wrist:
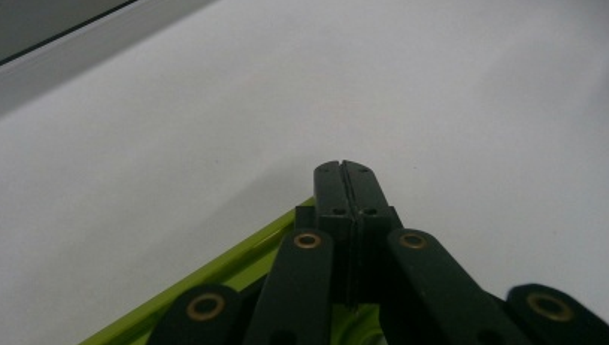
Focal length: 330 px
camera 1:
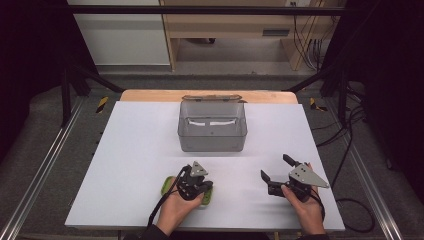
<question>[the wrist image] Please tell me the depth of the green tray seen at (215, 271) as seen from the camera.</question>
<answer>0.101 metres</answer>
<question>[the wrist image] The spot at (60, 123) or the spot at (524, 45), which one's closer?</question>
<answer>the spot at (60, 123)</answer>
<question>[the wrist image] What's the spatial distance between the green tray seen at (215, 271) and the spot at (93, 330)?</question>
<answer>0.038 metres</answer>
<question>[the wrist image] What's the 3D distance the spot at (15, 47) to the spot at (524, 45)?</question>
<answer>0.235 metres</answer>
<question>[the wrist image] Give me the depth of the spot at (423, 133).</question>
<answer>0.138 metres</answer>
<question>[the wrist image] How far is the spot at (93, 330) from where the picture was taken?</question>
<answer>0.095 metres</answer>
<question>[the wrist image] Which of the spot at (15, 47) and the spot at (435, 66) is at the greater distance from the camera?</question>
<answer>the spot at (435, 66)</answer>
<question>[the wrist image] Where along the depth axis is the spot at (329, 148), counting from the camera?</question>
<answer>0.130 metres</answer>
